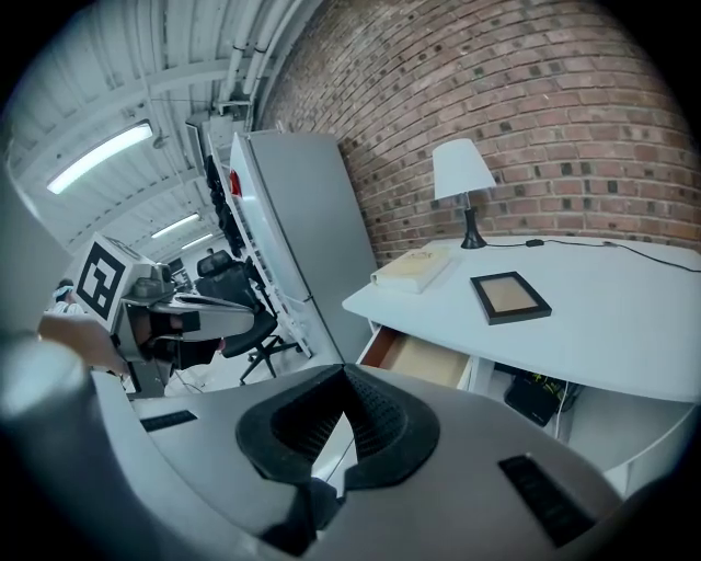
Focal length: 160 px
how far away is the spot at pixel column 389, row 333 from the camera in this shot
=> Maybe 542 millimeters.
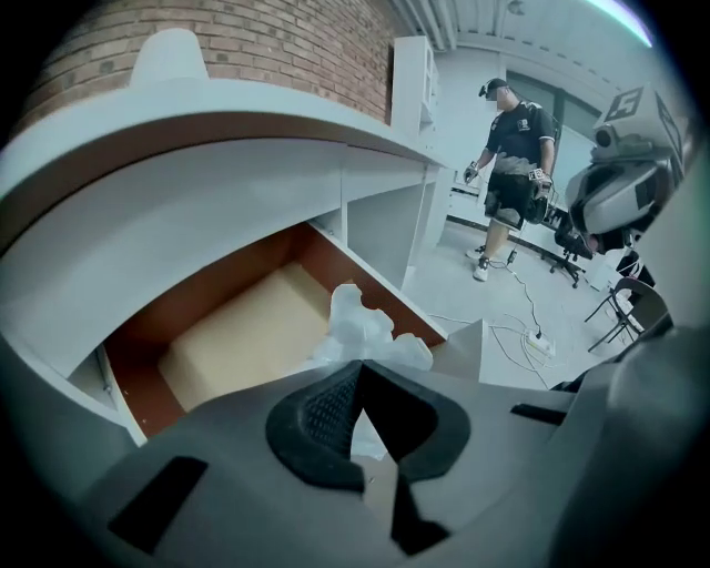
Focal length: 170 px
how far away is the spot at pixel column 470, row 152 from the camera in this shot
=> Maybe 1523 millimeters.
